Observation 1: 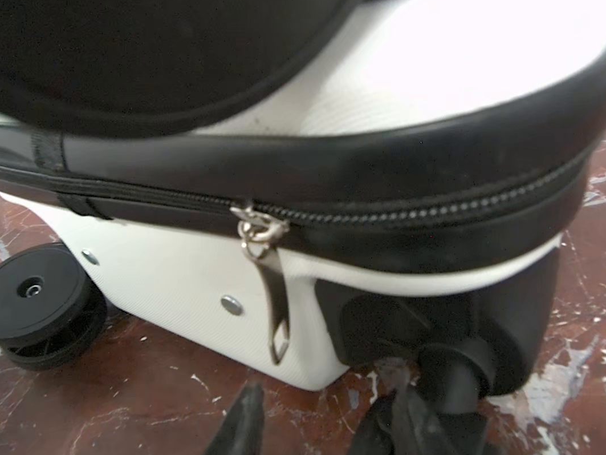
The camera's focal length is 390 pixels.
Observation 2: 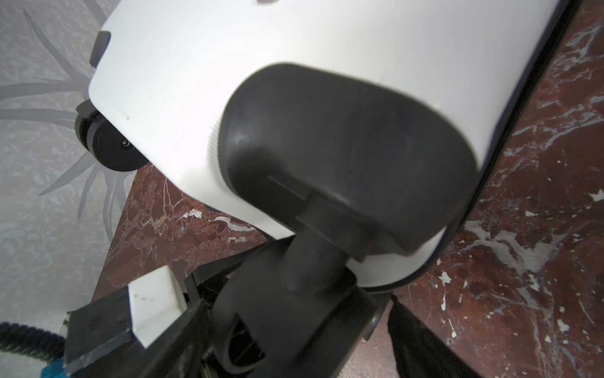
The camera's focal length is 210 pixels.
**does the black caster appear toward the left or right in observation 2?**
left

